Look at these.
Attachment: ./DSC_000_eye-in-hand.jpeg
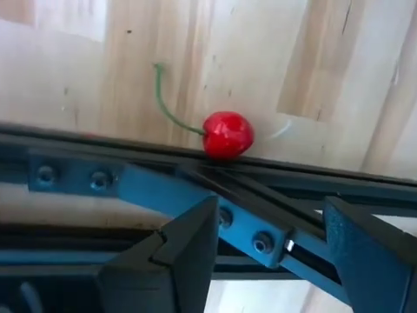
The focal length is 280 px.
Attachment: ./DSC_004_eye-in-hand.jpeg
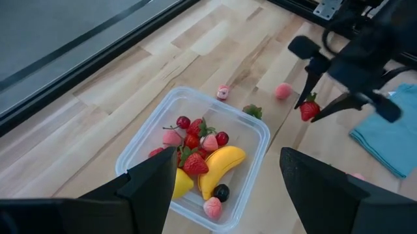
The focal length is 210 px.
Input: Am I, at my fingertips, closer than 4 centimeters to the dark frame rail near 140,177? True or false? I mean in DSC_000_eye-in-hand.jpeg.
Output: false
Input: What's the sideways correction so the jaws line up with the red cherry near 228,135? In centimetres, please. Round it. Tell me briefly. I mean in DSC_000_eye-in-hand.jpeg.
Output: Something like 2 centimeters to the left.
